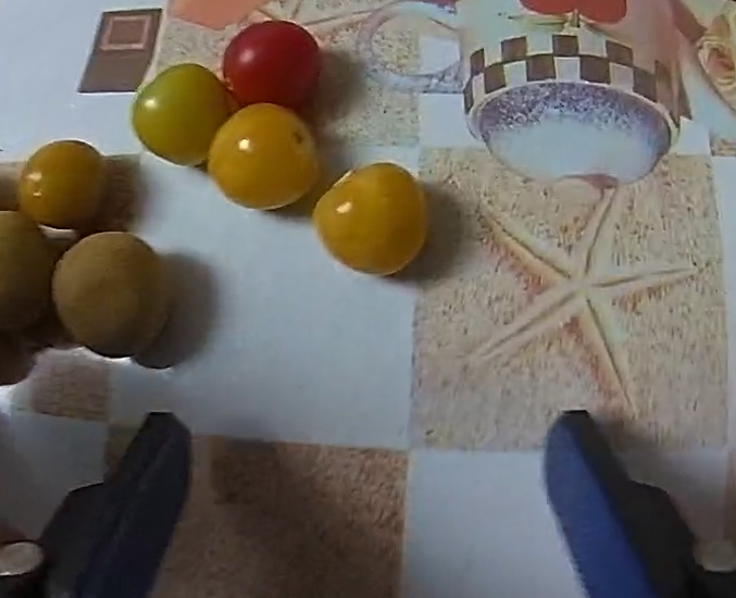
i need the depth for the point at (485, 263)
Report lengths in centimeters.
Around 13.4 centimeters.
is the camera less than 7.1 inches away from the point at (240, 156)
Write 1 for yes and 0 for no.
1
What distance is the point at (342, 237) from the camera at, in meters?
Around 0.123 meters.
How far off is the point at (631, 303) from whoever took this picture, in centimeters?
Around 12.8 centimeters.
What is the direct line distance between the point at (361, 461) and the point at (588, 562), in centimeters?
Around 5.0 centimeters.
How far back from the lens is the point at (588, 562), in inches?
Around 3.8 inches.
